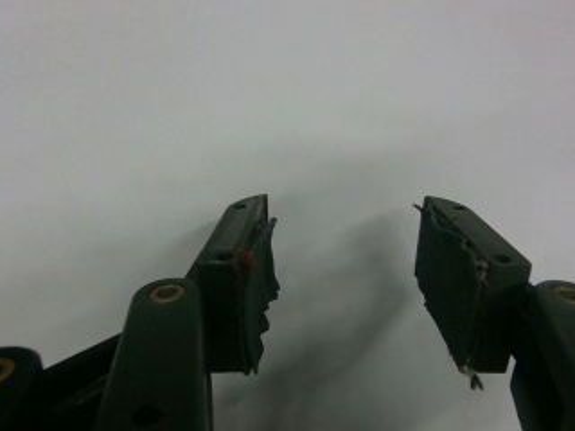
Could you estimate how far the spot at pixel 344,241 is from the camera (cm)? Looks like 12.3 cm.
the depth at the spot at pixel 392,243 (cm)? About 12.3 cm.
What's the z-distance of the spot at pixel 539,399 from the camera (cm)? That's 6.1 cm.
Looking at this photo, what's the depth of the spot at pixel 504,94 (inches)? It's 5.7 in away.
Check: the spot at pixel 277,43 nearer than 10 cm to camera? No.
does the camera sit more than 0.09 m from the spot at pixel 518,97 Yes.
